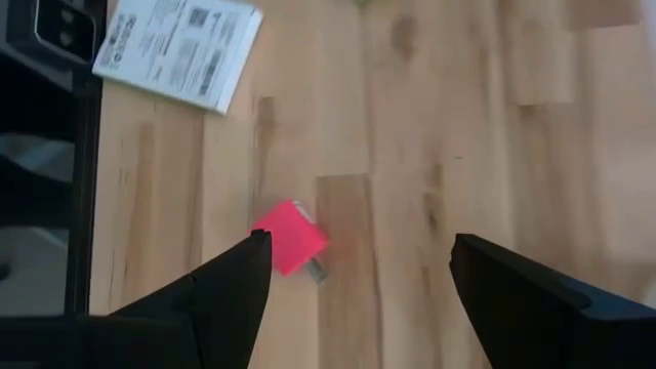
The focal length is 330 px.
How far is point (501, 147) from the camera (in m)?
0.22
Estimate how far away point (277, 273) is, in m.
0.23
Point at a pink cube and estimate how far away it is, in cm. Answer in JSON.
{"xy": [289, 238], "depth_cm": 20.4}
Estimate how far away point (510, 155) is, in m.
0.22
